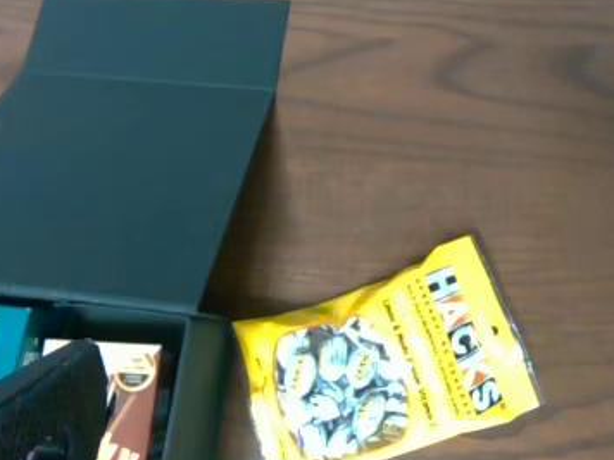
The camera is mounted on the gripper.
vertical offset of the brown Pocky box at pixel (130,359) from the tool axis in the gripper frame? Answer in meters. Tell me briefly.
Go 0.172 m down.
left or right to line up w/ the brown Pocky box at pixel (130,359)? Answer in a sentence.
The lateral correction needed for the brown Pocky box at pixel (130,359) is to the left.
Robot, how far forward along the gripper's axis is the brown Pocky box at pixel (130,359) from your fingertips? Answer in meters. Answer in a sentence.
The remaining forward travel before the fingers are even with the brown Pocky box at pixel (130,359) is 0.190 m.
